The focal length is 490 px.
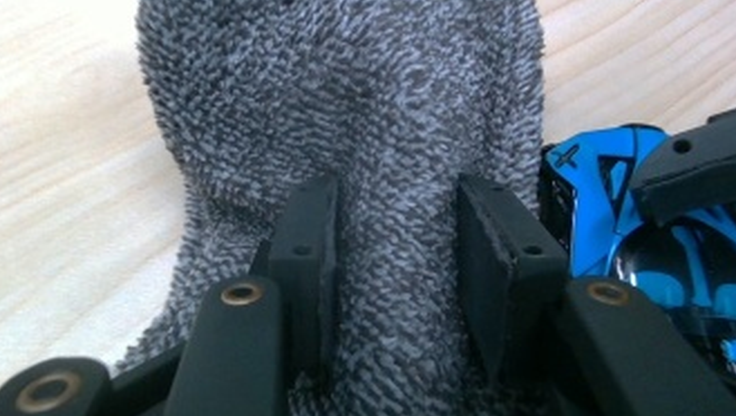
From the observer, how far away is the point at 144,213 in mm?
122

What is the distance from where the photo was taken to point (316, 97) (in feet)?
0.291

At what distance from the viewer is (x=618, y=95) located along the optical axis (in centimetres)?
15.5

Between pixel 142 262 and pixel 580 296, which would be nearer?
pixel 580 296

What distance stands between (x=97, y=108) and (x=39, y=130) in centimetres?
1.6

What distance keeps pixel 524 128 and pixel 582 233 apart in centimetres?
2.7

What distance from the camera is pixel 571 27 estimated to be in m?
0.164

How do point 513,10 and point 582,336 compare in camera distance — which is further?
point 513,10

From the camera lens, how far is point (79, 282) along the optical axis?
4.47 inches

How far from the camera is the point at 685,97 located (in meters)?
0.158

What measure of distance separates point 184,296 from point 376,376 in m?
0.042

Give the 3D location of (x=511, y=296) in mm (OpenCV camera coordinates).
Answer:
(20, 12, 70)

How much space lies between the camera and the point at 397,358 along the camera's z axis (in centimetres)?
8.0

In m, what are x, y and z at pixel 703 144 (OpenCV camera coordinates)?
(0.063, -0.012, 0.092)

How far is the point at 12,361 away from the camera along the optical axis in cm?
10.5

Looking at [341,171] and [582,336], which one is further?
[341,171]
